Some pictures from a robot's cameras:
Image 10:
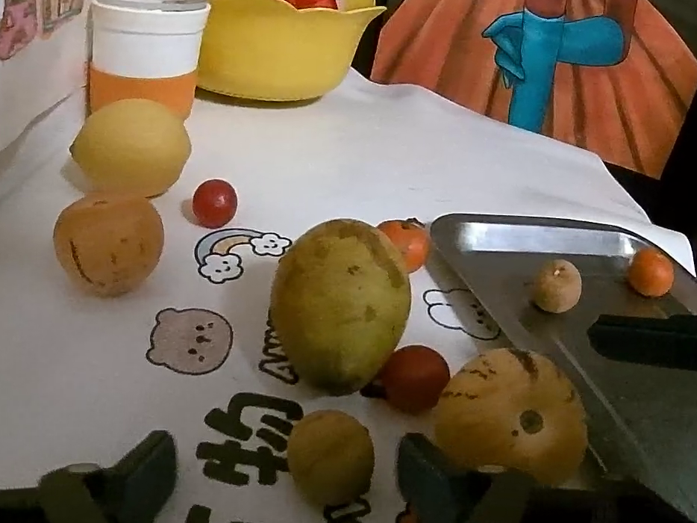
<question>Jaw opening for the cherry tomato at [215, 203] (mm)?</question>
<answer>24</answer>
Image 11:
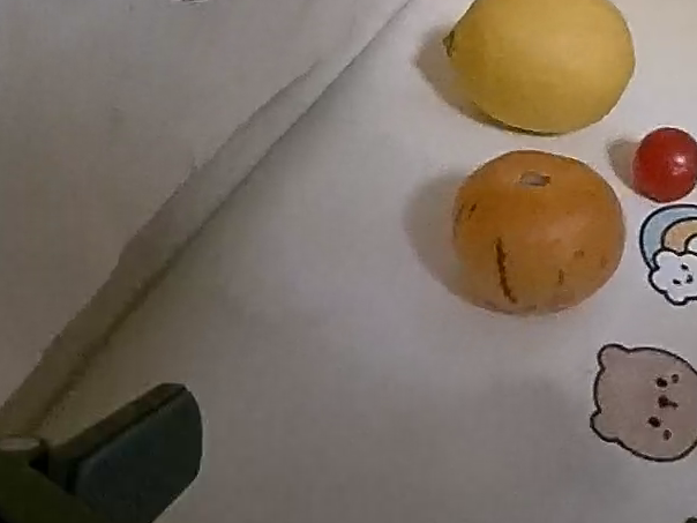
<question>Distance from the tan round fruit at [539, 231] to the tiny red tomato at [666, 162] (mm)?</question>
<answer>85</answer>
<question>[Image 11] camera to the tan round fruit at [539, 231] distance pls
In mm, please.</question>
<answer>217</answer>
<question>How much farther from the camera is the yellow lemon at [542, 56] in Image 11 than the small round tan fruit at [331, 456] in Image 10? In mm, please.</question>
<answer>123</answer>
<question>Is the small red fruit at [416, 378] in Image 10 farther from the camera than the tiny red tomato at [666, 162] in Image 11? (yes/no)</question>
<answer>no</answer>
